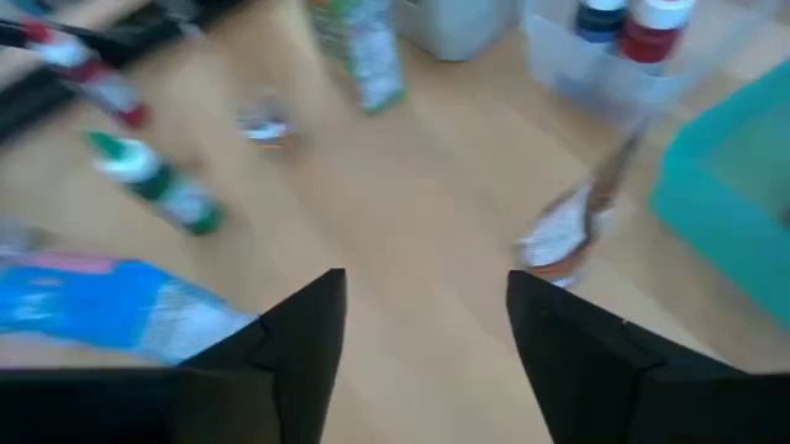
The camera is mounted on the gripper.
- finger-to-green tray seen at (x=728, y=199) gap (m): 0.194
